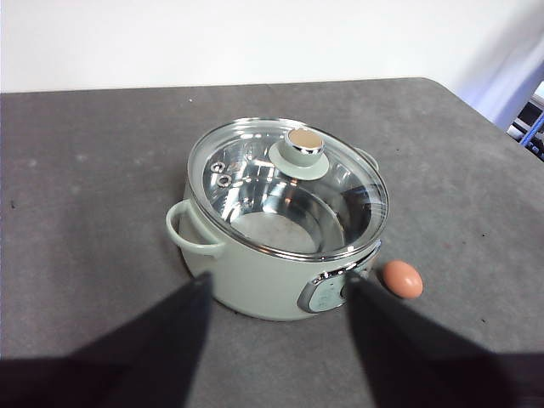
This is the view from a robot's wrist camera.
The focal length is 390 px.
Which one is more distant from the lens: the sage-green pot or the small brown-orange egg?
My answer is the small brown-orange egg.
From this photo, how wide is the sage-green pot (centimetres)? Round it.
roughly 22 centimetres
Say how far the sage-green pot @ column 254, row 285 is from the small brown-orange egg @ column 403, row 280. (Unit: centimetres) Round it.
Roughly 23 centimetres in a straight line.
